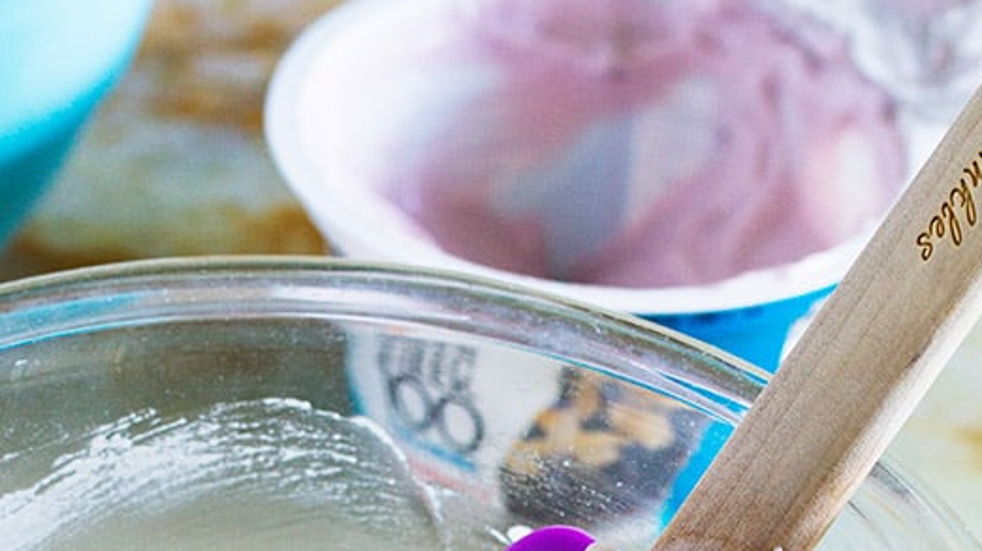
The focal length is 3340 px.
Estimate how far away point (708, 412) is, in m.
0.411
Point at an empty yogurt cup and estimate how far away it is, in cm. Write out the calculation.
Location: (593, 140)
Endpoints: (271, 89), (892, 190)
Span in the image = sqrt((892 - 271)**2 + (190 - 89)**2) = 629 px
Physical span ~ 10.1 cm
Depth = focal length * physical span / span in the image = 3340 * 10.1 / 629 = 53.6 cm
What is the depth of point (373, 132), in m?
0.529
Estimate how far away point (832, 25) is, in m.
0.528
